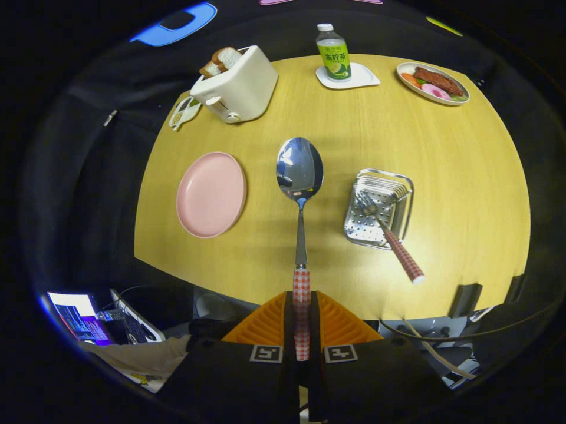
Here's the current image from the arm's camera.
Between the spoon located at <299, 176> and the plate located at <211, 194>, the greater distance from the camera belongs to the plate.
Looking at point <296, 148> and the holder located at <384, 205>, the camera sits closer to point <296, 148>.
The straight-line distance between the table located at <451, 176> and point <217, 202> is 47.4 cm.
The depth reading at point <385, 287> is 26.2 cm.
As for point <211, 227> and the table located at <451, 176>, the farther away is point <211, 227>.
